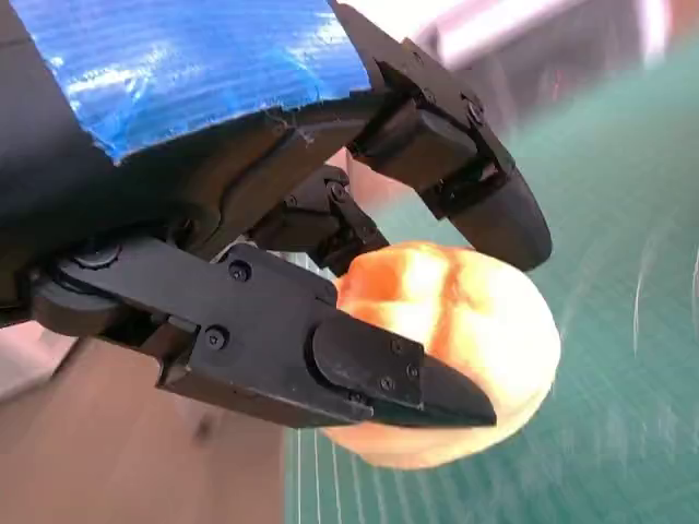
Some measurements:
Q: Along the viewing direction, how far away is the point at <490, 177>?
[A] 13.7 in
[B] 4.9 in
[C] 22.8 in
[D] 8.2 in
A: [B] 4.9 in
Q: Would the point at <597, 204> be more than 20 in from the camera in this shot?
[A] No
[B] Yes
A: [A] No
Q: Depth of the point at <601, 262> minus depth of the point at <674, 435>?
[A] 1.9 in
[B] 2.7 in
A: [B] 2.7 in
